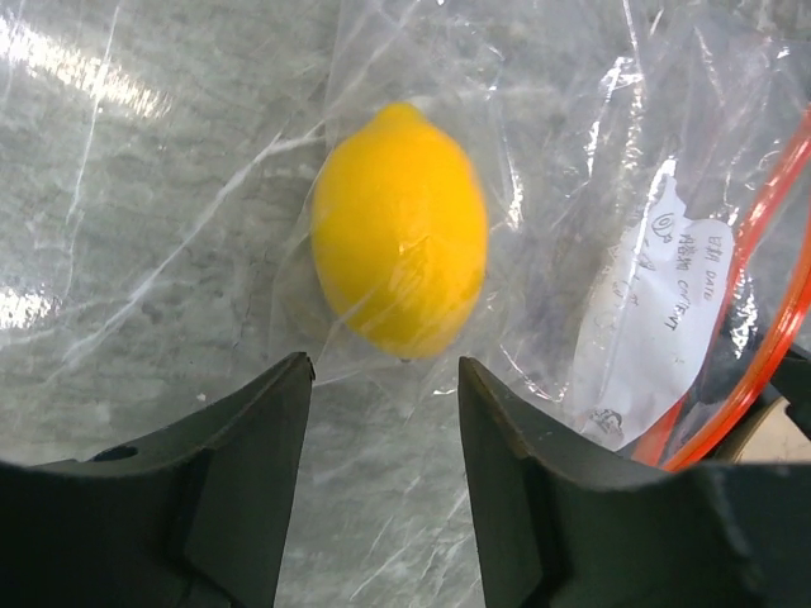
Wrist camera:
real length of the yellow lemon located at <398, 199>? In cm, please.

8.9

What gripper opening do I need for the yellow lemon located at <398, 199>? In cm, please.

5.9

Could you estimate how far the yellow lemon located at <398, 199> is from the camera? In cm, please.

15.2

